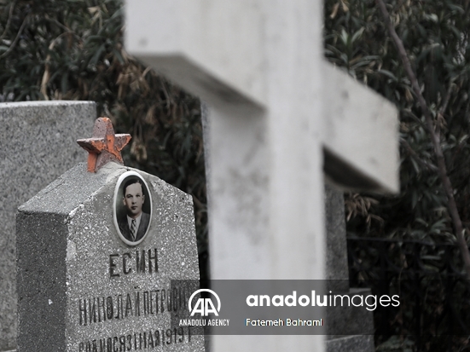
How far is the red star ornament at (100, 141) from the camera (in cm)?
555.9
